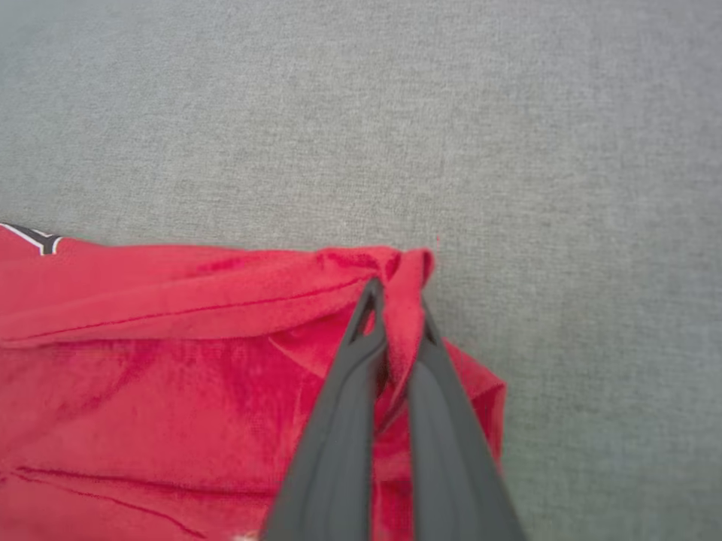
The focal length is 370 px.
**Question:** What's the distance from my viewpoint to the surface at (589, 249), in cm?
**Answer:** Roughly 14.0 cm from the viewpoint.

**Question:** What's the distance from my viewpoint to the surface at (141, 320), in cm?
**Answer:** Roughly 17.1 cm from the viewpoint.

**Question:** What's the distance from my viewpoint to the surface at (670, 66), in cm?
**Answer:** Roughly 15.6 cm from the viewpoint.

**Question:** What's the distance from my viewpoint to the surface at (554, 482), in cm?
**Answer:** Roughly 12.3 cm from the viewpoint.

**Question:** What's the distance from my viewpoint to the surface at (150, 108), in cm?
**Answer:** Roughly 23.3 cm from the viewpoint.

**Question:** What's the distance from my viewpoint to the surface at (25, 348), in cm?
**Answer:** Roughly 18.8 cm from the viewpoint.

